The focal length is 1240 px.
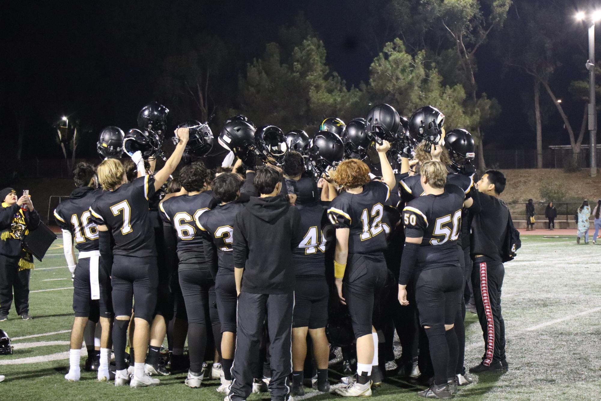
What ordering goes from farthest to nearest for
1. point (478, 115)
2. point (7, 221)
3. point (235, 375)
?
1. point (478, 115)
2. point (7, 221)
3. point (235, 375)

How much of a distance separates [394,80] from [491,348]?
60.2 m

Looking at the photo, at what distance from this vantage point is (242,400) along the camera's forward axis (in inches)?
380

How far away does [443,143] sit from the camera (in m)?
12.1

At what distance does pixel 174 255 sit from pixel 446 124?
202 feet

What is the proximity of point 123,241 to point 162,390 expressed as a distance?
1362 millimetres

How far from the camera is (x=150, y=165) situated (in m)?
13.1

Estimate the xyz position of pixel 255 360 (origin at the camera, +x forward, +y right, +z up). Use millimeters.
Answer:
(9742, -356, -1254)

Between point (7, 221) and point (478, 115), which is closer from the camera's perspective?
point (7, 221)

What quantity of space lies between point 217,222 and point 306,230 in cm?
75

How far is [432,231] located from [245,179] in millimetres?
2071

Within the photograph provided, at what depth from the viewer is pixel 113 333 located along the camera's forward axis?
36.8 ft

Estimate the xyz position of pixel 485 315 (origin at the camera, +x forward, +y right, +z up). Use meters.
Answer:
(12.32, 1.83, -1.14)

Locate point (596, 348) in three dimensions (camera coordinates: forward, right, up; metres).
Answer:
(13.79, 3.28, -1.64)

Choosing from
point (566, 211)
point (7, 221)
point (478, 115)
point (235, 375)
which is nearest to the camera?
point (235, 375)

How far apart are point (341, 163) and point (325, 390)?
1.98 meters

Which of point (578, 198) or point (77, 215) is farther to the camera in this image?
point (578, 198)

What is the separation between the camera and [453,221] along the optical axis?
33.9 ft

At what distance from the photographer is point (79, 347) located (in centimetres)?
1169

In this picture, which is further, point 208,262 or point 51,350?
point 51,350

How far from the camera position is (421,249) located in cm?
1035

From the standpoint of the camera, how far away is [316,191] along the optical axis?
10906mm

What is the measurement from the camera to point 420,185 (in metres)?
11.1
